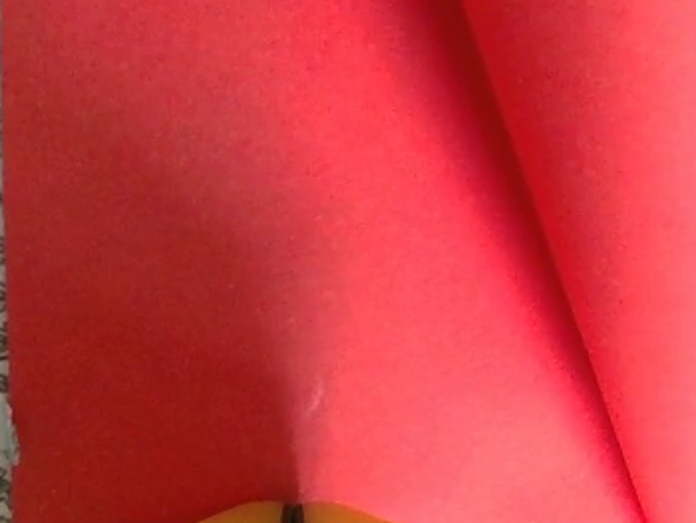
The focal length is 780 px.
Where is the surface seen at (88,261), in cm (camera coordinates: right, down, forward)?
(-2.4, 0.0, 6.9)

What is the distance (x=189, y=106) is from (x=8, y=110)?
0.051 ft

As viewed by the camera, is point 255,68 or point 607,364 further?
point 607,364

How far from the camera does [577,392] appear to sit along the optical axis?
0.360ft

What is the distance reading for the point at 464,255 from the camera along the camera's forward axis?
0.298 feet

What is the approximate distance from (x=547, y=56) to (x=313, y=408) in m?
0.04

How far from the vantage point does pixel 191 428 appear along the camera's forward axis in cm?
8.1

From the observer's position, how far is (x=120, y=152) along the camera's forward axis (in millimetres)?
67

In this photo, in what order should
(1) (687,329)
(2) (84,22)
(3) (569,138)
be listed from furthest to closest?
1. (1) (687,329)
2. (3) (569,138)
3. (2) (84,22)

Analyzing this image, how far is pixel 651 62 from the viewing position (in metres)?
0.08

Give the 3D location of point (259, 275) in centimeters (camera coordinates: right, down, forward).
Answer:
(-0.9, 0.1, 7.8)

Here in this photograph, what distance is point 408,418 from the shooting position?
0.10m

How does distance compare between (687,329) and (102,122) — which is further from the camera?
(687,329)

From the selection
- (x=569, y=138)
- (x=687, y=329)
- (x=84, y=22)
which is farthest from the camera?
(x=687, y=329)

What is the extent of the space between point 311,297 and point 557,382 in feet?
0.14

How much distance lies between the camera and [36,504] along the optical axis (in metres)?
0.07

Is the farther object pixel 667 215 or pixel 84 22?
pixel 667 215

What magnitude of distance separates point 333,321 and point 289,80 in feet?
0.09

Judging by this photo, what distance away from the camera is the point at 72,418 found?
74 mm

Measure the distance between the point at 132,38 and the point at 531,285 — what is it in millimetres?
57

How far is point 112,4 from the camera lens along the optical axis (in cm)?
6.3

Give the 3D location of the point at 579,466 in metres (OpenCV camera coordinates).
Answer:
(0.033, 0.030, 0.116)

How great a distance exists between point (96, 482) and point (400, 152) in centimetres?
4.6
